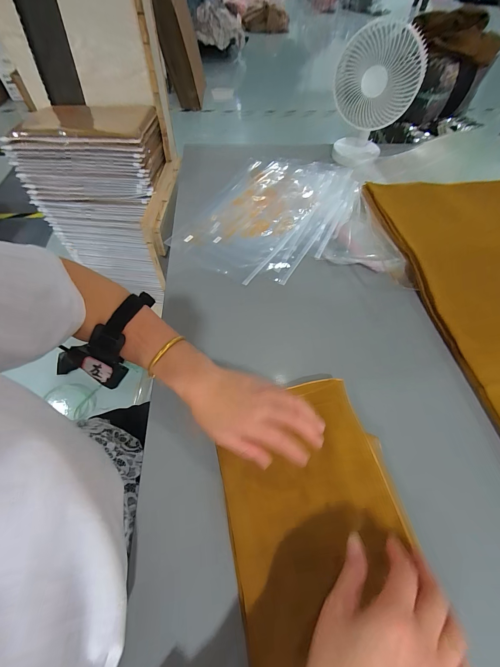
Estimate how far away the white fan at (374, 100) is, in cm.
67.6
